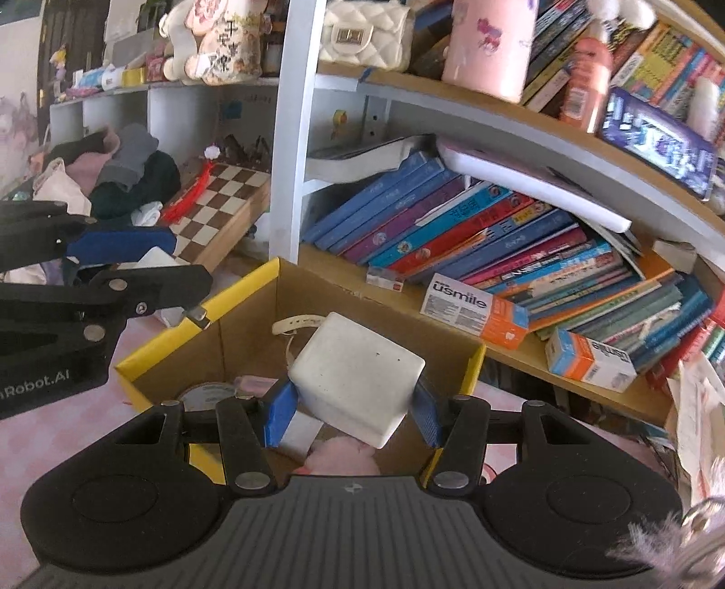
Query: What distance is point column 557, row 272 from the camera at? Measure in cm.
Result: Point column 557, row 272 sits about 39 centimeters away.
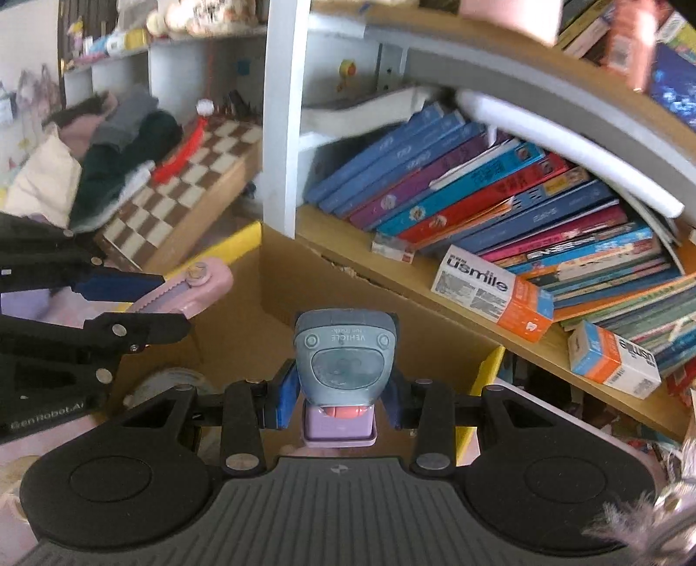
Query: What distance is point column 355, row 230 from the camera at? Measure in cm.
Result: Point column 355, row 230 sits about 44 centimeters away.
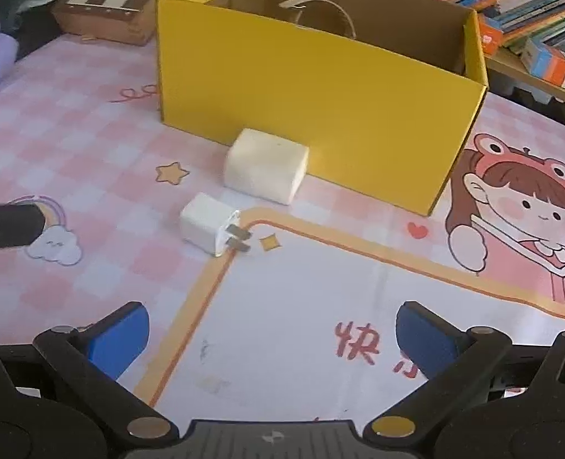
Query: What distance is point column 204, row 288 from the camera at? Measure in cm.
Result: Point column 204, row 288 sits about 25 centimeters away.
